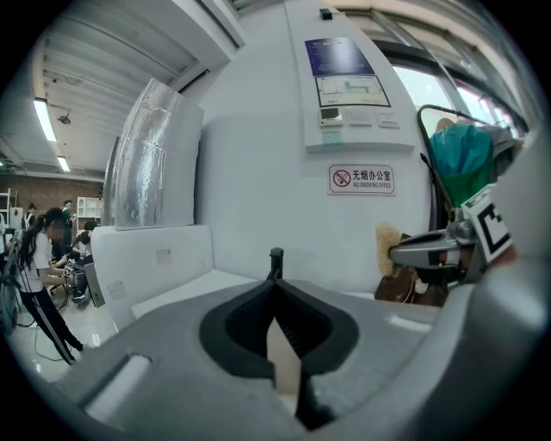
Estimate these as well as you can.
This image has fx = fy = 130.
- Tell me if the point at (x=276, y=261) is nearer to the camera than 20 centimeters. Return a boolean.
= False
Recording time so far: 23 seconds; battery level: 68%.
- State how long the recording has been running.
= 23 seconds
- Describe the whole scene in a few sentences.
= A wide-angle view looks past a grey gripper with black jaws toward a white wall with a no-smoking sign and a notice panel. On the left, several people are gathered in a large indoor room with ceiling lights. On the right, there is a second grey device with a black-and-white marker, near some green and blue material.
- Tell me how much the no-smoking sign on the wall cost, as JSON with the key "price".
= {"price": "can't tell from the photo"}
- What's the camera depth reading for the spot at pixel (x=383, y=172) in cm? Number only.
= 38.8
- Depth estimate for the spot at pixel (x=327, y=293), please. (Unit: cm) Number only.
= 8.2
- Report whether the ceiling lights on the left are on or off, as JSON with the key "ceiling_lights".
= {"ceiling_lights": "on"}
